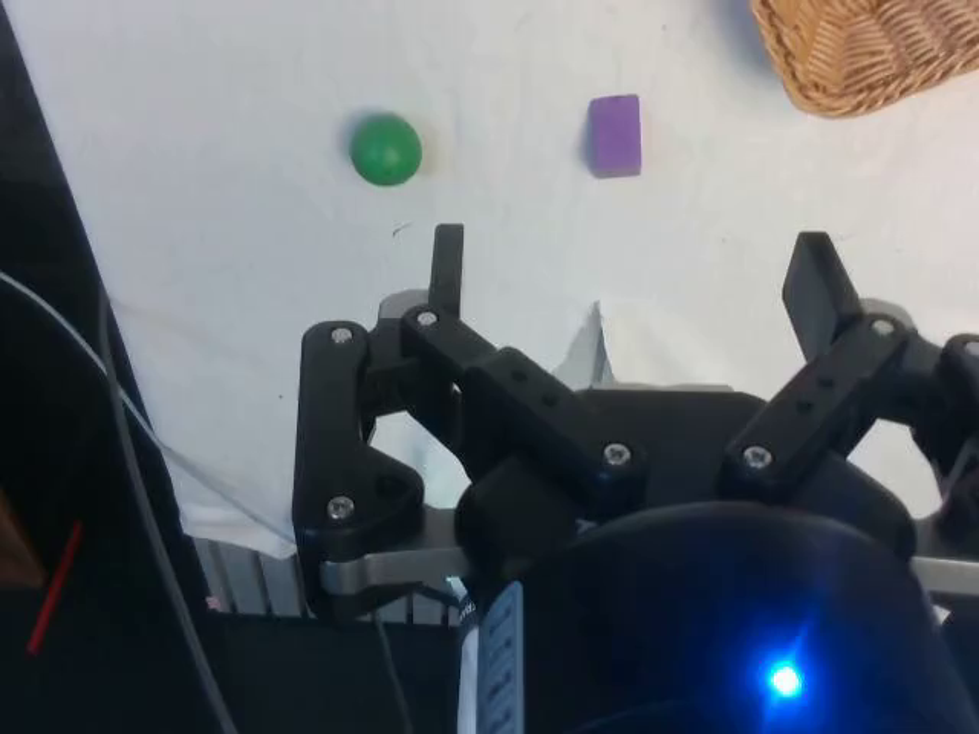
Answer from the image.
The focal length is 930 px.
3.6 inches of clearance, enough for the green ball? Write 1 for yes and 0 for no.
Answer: 1
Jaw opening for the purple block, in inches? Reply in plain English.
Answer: That'd be about 1.1 inches.
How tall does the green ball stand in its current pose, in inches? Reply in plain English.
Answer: Its top is 1.6 inches up.
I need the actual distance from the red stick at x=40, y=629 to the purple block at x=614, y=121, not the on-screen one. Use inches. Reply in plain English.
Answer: It comes to 37.3 inches.
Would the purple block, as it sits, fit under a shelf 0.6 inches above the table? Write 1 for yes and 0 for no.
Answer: 0
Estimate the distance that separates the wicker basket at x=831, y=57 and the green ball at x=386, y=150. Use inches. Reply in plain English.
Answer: Close to 9.9 inches.
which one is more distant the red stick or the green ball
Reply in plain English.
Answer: That's the red stick.
